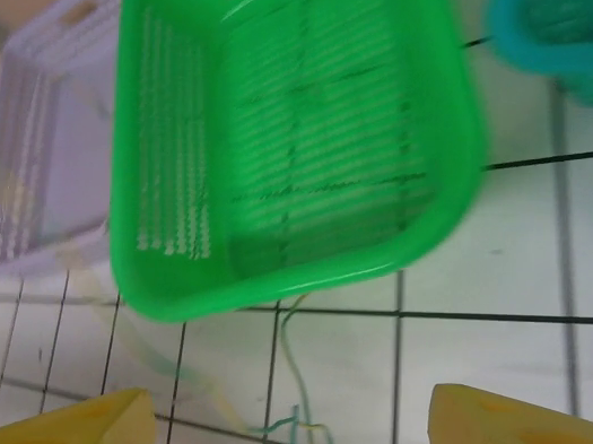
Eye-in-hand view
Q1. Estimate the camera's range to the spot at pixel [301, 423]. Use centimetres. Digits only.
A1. 31.8

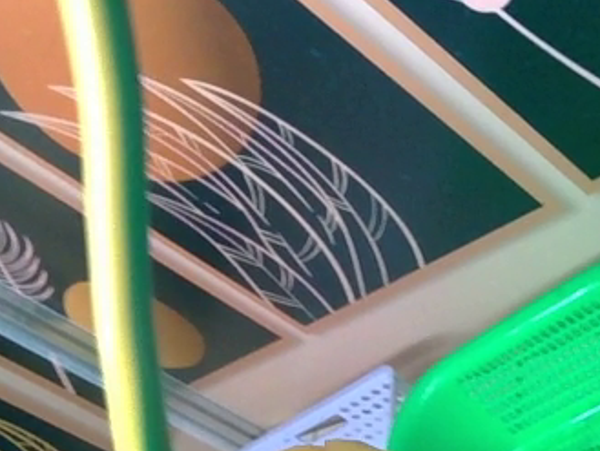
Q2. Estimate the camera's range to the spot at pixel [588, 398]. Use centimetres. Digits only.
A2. 54.0

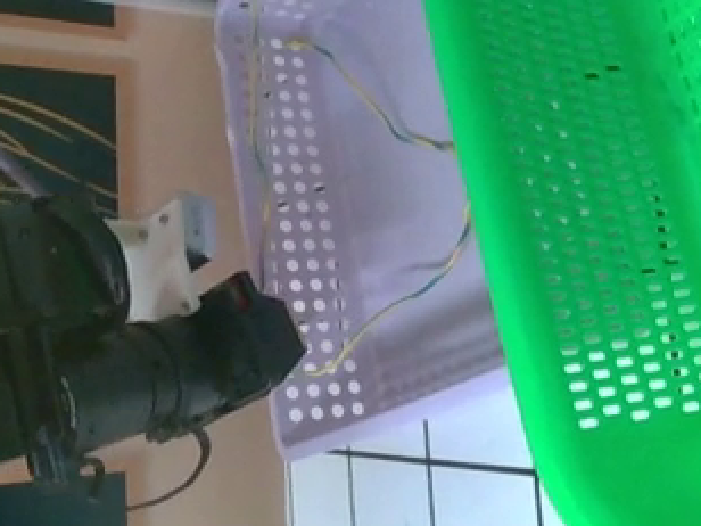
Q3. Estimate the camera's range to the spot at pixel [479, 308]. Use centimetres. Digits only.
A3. 52.7

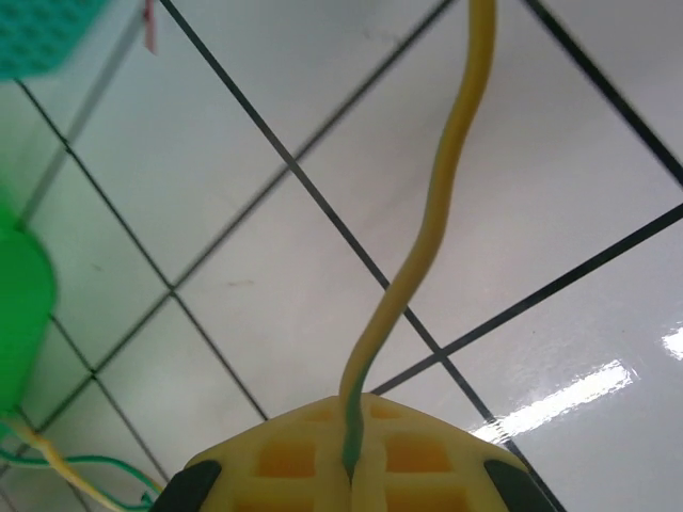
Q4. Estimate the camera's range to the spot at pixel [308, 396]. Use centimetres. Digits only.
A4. 20.3

